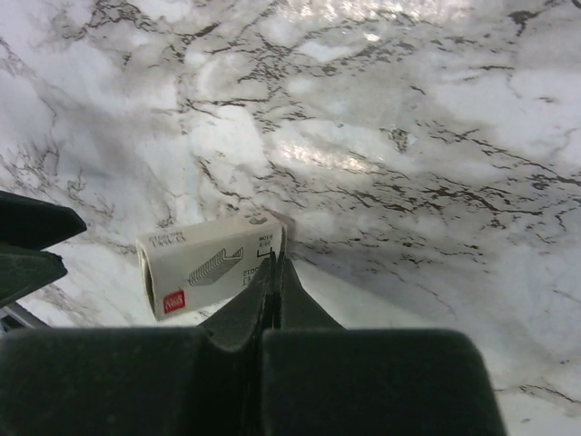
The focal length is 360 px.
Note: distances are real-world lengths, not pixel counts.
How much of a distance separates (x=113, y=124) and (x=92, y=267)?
0.442 feet

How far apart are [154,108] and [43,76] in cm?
9.3

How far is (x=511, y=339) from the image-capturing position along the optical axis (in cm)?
12.3

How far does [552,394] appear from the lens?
0.123m

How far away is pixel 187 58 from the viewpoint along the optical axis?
147 mm

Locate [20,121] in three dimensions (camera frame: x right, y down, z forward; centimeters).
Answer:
(-18.6, -6.7, 24.0)

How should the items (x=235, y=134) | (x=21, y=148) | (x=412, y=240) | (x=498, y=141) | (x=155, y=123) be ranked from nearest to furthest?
(x=498, y=141), (x=412, y=240), (x=235, y=134), (x=155, y=123), (x=21, y=148)

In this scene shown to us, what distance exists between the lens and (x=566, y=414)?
0.405 feet

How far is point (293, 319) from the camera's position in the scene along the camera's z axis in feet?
0.279

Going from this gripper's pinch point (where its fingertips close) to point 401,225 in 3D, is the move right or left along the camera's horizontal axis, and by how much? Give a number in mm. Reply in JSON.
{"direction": "right", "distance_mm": 45}

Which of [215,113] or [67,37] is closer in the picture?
[215,113]

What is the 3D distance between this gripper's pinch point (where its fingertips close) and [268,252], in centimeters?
0.8

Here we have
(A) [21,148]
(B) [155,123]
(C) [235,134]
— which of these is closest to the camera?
(C) [235,134]

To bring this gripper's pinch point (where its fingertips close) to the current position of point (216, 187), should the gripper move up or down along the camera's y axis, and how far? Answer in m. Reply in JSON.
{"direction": "up", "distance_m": 0.035}

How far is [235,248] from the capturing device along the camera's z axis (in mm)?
138

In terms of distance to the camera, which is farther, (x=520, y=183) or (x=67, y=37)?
(x=67, y=37)

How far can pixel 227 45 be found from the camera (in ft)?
0.442

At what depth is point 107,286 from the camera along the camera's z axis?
0.892 feet

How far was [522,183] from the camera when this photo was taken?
103 millimetres

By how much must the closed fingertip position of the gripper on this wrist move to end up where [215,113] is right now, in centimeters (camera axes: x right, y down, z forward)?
(-2.7, -6.4, 0.2)

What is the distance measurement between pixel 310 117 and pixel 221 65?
43 millimetres

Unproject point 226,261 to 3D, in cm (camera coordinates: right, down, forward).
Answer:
(-2.6, 1.6, 13.9)

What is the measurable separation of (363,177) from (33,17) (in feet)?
0.649

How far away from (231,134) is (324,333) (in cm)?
12.9

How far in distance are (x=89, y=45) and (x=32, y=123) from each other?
95 mm

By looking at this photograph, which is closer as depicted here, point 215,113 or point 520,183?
point 520,183

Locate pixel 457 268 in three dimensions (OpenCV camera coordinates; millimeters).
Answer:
(57, 17, 123)
